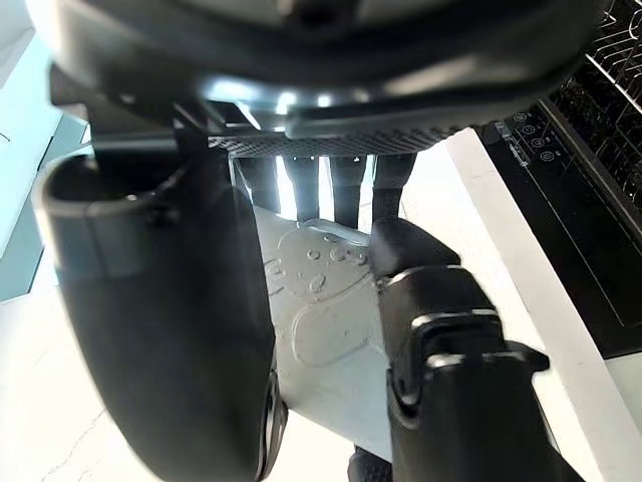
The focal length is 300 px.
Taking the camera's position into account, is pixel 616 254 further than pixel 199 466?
Yes

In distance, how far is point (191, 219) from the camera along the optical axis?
5.1 centimetres

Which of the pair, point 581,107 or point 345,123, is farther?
point 581,107

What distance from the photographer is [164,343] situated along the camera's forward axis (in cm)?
5.1

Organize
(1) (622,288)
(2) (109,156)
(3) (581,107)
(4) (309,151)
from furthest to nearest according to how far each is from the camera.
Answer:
(3) (581,107), (1) (622,288), (4) (309,151), (2) (109,156)

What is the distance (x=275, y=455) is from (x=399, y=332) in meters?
0.052

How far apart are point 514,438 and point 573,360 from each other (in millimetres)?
278

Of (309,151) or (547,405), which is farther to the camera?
(547,405)

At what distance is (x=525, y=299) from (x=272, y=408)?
29.7cm

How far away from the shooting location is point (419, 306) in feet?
0.244

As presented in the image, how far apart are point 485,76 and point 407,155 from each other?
2.27 inches

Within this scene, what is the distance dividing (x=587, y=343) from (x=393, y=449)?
0.908 feet

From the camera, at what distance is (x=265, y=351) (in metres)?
0.073

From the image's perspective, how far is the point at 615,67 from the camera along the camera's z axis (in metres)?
0.421

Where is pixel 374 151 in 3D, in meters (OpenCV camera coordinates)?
(0.014, -0.027, 0.086)

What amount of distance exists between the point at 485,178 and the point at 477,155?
3.5cm

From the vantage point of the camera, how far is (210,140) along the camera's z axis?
6.4 cm

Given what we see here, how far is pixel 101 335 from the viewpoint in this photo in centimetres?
4.6

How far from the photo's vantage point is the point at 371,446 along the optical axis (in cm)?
10.8

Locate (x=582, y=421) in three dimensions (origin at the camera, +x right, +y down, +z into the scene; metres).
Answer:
(0.206, 0.139, 0.238)

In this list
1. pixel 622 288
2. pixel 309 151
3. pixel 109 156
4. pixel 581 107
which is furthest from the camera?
pixel 581 107

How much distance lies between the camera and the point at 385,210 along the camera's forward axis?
12.4 cm

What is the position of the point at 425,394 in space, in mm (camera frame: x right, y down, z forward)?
(22, 32, 65)
